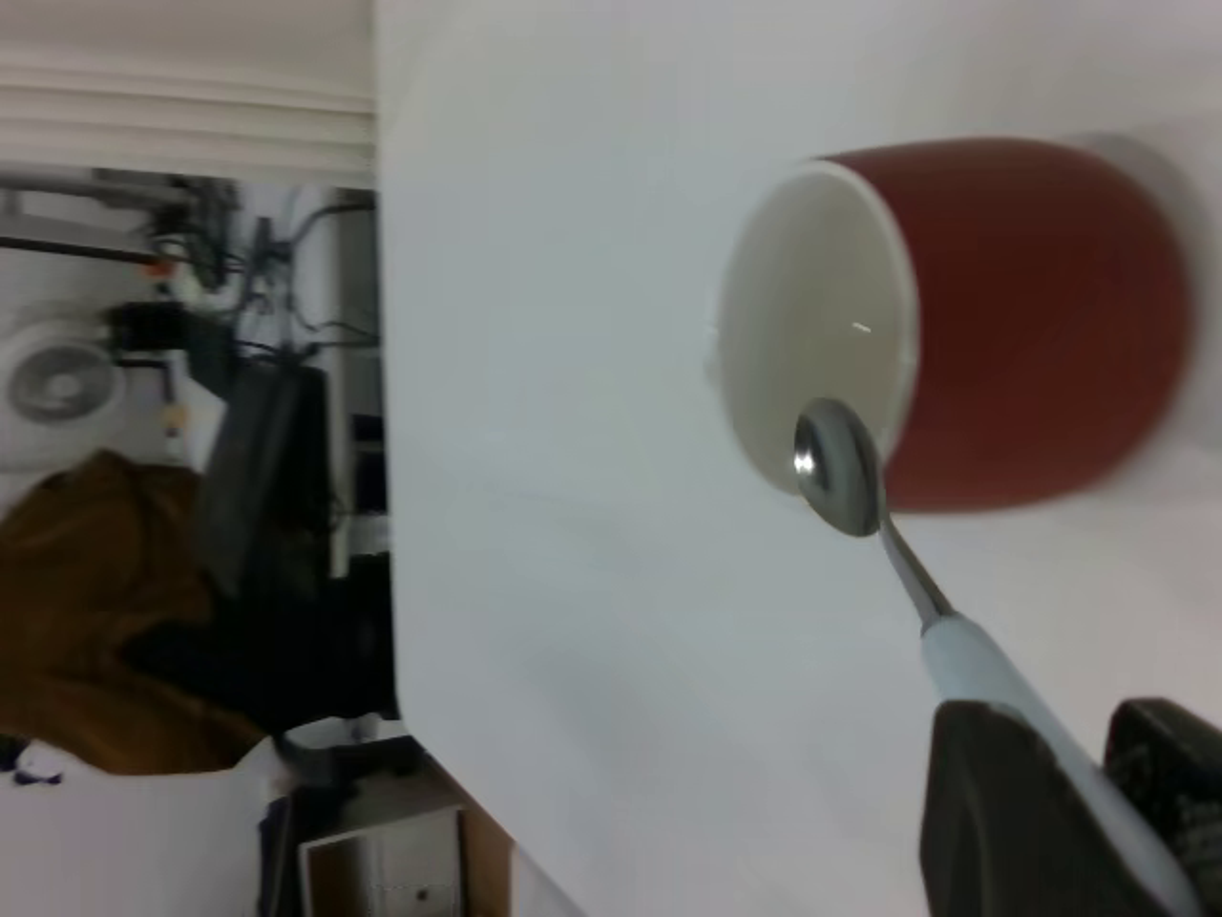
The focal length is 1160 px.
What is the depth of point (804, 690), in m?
0.431
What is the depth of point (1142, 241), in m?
0.265
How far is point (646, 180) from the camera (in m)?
0.506
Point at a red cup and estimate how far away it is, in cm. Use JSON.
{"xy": [978, 291], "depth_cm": 24.0}
